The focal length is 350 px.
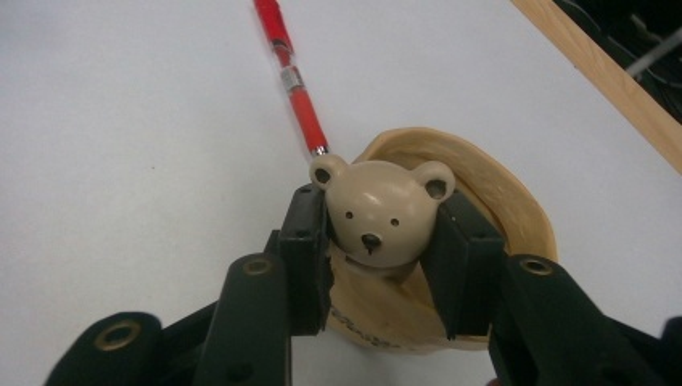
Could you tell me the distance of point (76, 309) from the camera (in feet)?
0.470

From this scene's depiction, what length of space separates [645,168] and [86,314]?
1.208 ft

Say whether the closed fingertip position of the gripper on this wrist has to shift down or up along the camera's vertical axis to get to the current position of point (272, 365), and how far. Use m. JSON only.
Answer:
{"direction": "down", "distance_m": 0.017}

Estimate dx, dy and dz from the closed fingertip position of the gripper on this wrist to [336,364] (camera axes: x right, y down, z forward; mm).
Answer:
(-10, 71, 46)

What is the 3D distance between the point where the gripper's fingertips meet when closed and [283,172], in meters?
0.091

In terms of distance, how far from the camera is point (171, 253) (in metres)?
0.161

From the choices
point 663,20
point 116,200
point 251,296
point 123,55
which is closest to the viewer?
point 251,296

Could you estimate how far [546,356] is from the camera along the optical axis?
0.051 metres

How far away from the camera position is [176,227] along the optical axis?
166 millimetres

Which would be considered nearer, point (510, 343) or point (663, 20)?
point (510, 343)

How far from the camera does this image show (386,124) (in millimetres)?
223

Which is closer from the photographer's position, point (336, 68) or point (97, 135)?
point (97, 135)

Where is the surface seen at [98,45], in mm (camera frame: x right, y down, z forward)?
(-138, -84, 198)

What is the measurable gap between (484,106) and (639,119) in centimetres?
19.1

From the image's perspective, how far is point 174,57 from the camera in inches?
8.13

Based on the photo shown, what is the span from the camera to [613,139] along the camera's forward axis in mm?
272

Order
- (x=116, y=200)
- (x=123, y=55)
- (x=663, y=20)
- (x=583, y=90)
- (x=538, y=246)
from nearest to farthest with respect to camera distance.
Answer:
(x=538, y=246), (x=116, y=200), (x=123, y=55), (x=583, y=90), (x=663, y=20)

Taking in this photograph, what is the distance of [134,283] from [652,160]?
0.362m

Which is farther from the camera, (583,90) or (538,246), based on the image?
(583,90)

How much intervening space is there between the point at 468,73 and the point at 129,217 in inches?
9.56

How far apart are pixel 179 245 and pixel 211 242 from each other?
0.014 m

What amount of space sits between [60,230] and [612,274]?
0.302 metres

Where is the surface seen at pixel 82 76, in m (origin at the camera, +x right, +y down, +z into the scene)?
(-0.139, -0.063, 0.187)

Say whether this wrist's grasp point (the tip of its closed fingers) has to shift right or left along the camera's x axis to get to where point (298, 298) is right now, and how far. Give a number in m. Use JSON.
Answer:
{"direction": "left", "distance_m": 0.018}

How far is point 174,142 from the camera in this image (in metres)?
0.184

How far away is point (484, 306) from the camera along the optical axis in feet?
0.235

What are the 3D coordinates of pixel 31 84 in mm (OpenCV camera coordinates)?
(-159, -56, 179)
